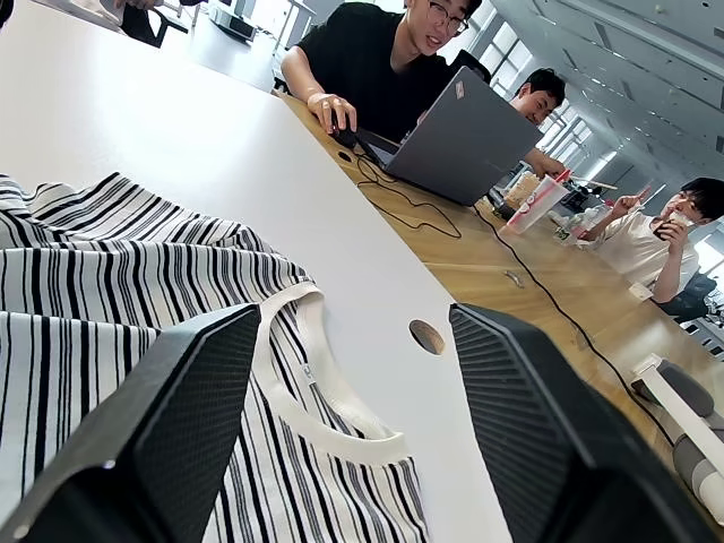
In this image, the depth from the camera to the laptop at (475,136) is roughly 73 centimeters.
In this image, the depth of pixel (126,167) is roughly 31 centimeters.
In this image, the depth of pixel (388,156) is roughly 81 centimeters.
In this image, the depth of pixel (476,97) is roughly 66 centimeters.
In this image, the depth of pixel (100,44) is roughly 46 centimeters.
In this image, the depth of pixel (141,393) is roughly 6 centimeters.
